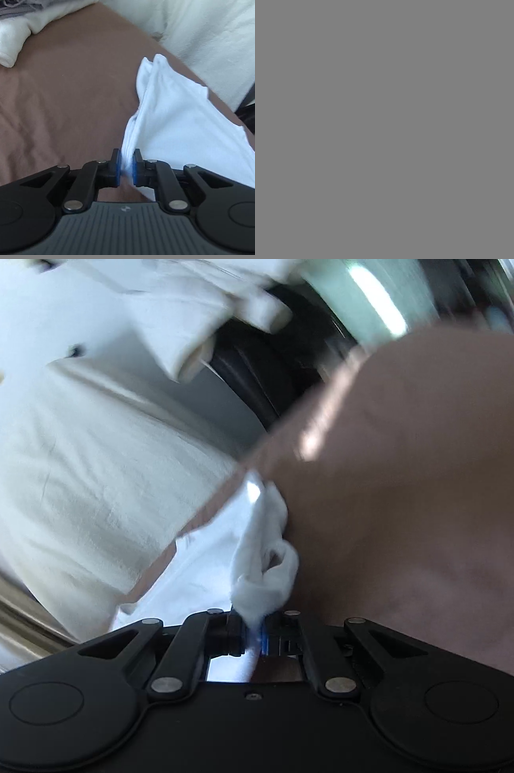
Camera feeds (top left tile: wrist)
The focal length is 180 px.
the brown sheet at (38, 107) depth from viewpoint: 19.5 cm
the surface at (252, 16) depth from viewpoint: 44.6 cm
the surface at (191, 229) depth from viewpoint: 5.1 cm
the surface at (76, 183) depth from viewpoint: 8.1 cm
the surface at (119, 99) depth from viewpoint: 27.1 cm
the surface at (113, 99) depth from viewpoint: 26.5 cm
